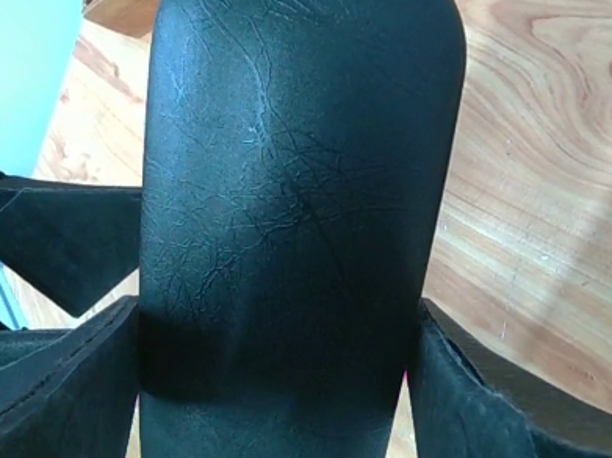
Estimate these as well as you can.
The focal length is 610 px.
depth reading for the surface at (x=141, y=371): 13.5 centimeters
distance camera to the surface at (x=118, y=121): 50.2 centimeters
depth reading for the surface at (x=392, y=10): 11.0 centimeters
more remote of the surface at (x=288, y=193) and the surface at (x=58, y=222): The surface at (x=58, y=222)
distance from camera to the surface at (x=57, y=383): 9.2 centimeters
